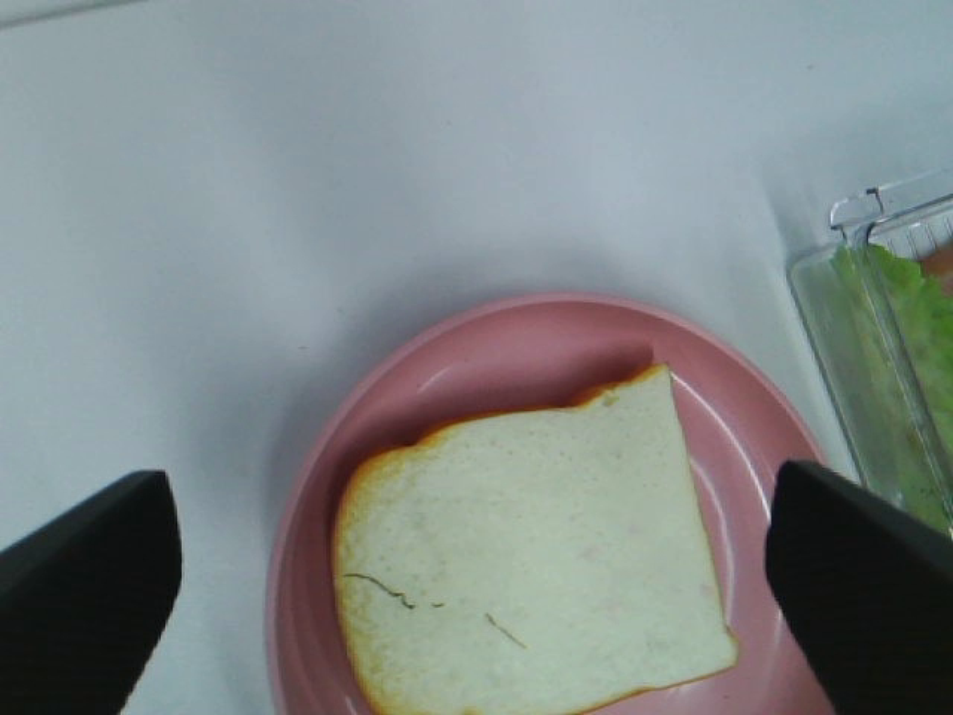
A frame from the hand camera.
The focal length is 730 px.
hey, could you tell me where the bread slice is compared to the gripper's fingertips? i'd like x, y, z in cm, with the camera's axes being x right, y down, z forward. (1.7, 5.1, 12.9)
